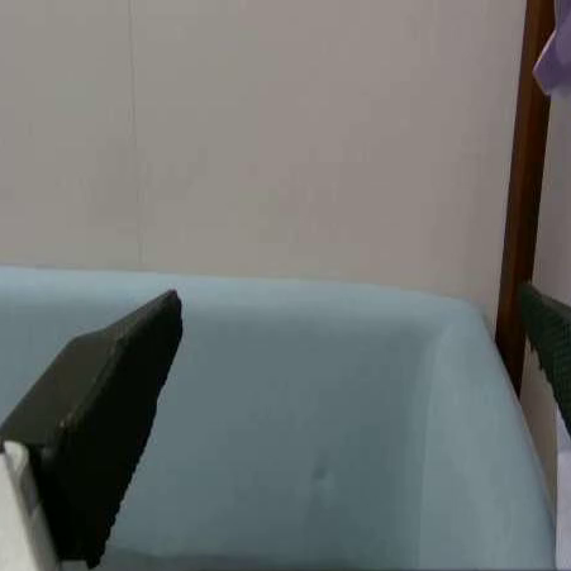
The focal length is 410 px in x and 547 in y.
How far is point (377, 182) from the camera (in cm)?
71.5
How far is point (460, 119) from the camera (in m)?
0.694
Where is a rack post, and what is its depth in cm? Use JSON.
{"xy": [528, 191], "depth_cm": 69.5}
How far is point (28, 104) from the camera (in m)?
0.767
